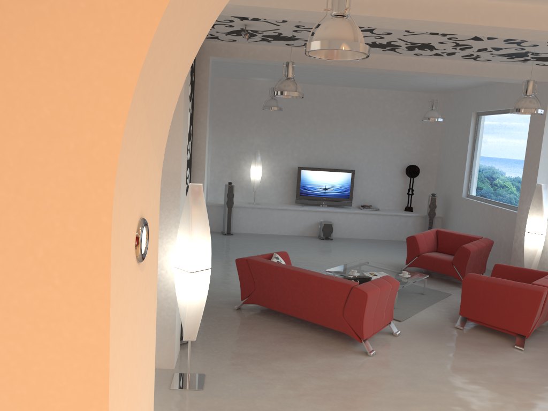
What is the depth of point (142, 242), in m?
1.093
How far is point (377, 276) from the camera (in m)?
6.894
